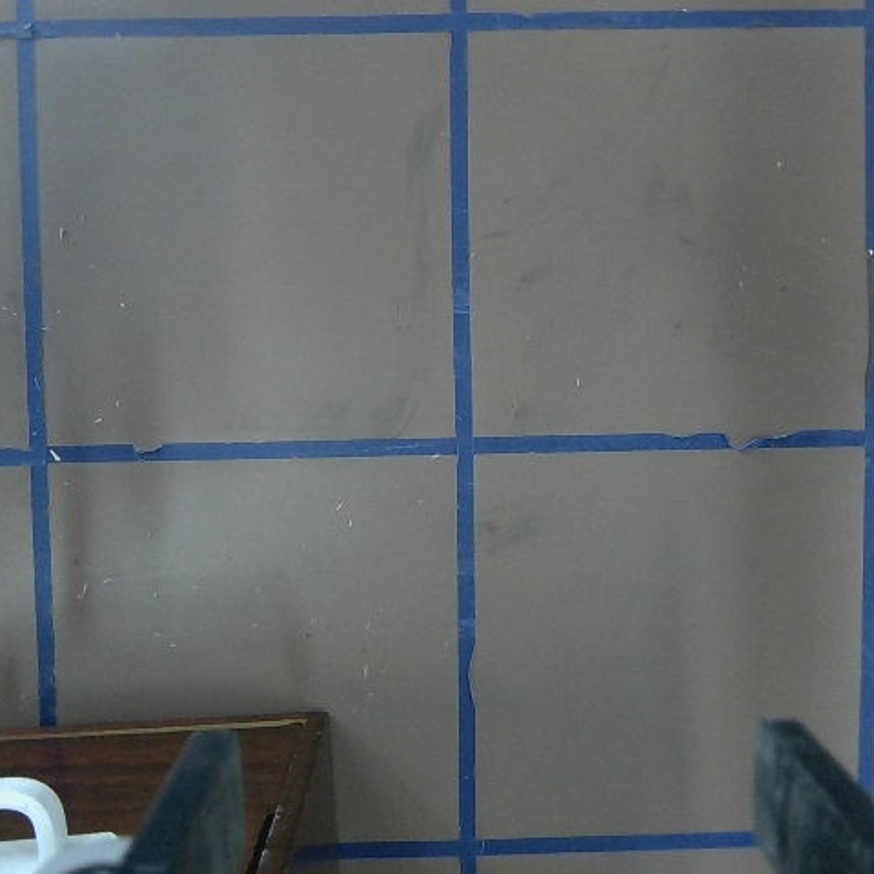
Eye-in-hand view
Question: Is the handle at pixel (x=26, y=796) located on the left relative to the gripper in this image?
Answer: yes

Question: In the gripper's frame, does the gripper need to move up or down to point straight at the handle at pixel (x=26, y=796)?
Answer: You'd move down.

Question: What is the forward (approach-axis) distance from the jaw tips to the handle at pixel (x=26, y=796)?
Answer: Close to 17.7 centimeters.

